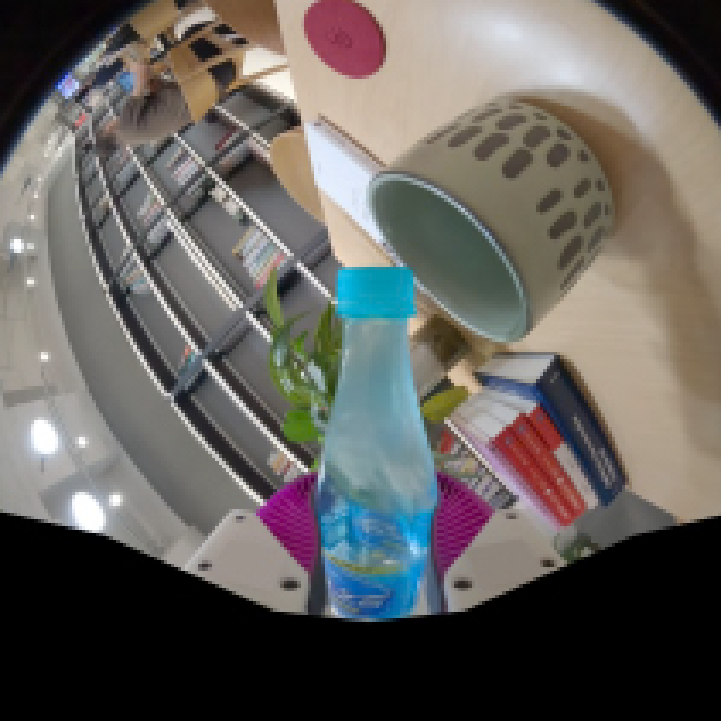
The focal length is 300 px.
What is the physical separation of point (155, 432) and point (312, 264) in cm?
187.4

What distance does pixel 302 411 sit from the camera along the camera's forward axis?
56.5 centimetres

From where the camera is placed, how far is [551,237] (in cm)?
7.9

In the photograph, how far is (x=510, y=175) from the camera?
0.075 metres

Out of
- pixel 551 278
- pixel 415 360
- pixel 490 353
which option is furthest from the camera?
pixel 415 360

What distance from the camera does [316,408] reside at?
0.402 meters

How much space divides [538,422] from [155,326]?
2477 millimetres

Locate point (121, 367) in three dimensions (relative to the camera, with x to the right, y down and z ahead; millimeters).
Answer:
(-2092, 80, 1962)

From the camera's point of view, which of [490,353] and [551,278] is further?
[490,353]

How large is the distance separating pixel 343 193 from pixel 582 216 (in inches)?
13.07

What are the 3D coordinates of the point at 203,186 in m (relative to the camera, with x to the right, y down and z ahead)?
(-1.202, -1.296, 1.728)

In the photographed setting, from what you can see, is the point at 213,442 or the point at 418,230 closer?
the point at 418,230

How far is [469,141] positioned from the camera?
0.268ft

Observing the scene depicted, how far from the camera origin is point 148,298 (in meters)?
1.919

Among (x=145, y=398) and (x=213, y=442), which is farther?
(x=145, y=398)

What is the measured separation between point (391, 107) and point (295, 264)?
154.5 cm

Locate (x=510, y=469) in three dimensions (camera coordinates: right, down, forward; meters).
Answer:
(0.160, 0.119, 0.276)

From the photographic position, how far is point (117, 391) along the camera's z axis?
197.3 centimetres

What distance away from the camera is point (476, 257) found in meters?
0.154

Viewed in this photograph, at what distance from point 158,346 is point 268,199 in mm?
1400

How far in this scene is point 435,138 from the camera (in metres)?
0.091

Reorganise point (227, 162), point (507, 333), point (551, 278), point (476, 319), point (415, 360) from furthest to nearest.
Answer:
point (227, 162), point (415, 360), point (476, 319), point (507, 333), point (551, 278)

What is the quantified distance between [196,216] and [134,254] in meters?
0.578
